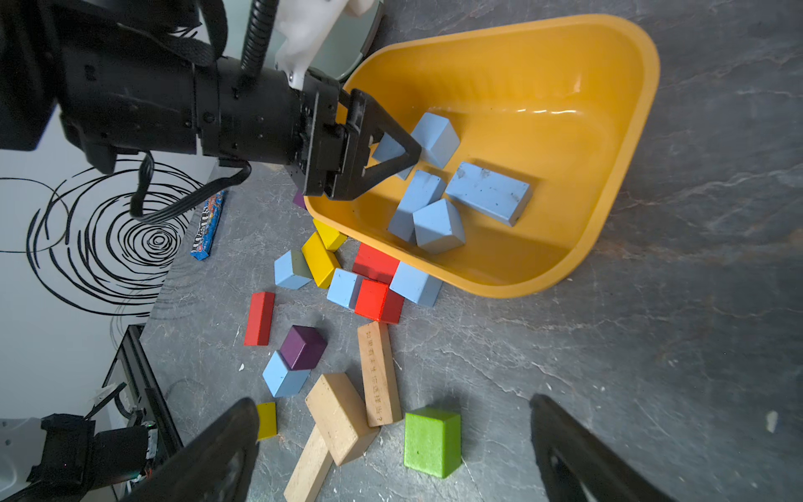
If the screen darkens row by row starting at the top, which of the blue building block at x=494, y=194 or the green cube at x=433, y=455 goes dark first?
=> the blue building block
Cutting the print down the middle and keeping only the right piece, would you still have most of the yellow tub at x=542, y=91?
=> yes
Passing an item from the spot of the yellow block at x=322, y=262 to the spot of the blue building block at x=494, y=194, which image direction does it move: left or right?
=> right
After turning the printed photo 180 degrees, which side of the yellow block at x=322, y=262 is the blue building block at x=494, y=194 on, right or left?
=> left
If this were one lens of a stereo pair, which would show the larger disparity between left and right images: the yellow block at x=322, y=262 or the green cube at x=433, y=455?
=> the green cube
